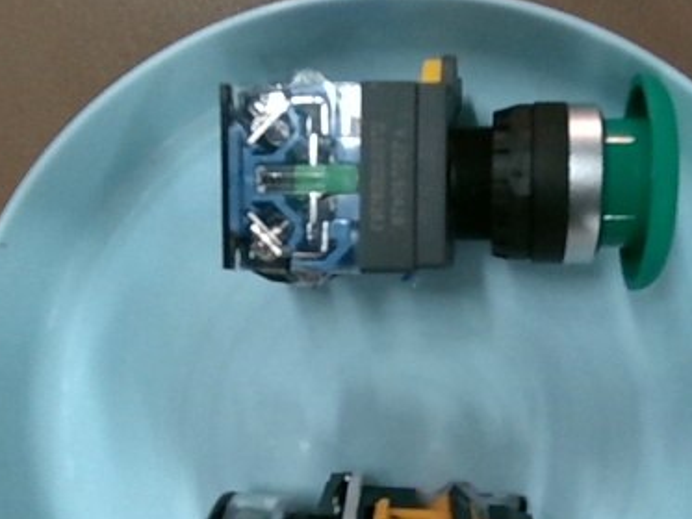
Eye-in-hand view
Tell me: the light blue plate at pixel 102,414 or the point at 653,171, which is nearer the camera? the point at 653,171
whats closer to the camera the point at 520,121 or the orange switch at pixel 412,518 the point at 520,121
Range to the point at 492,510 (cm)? 14.5 centimetres
